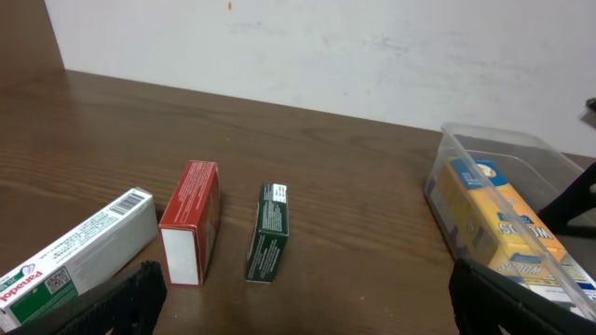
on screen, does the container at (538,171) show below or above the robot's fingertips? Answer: The container at (538,171) appears above the robot's fingertips in the photo.
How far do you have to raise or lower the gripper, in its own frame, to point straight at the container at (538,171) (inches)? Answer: In the gripper's own frame, the vertical correction needed to align with the container at (538,171) is 3.6 in down.
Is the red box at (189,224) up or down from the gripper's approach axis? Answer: In the gripper's frame, pointing straight at the red box at (189,224) requires the gripper to move down.
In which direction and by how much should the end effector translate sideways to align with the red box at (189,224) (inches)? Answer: 3.2 in to the left.
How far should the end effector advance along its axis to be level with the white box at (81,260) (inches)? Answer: Approximately 3.8 in.
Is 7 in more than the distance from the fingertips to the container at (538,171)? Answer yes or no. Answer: No.
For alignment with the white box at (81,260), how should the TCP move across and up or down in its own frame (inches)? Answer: Move the gripper 6.3 in to the left and 3.3 in down.
